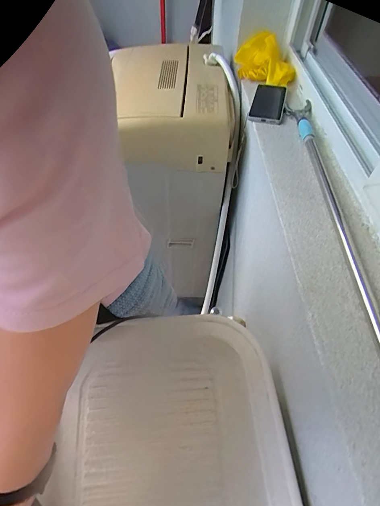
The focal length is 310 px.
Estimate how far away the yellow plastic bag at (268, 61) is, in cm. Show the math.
Edges: (236, 68), (295, 68)
Real size: about 15.1 cm
Apparent size = 295 - 236 = 59 px
Depth = focal length * real size / apparent size = 310 * 15.1 / 59 = 79.3 cm
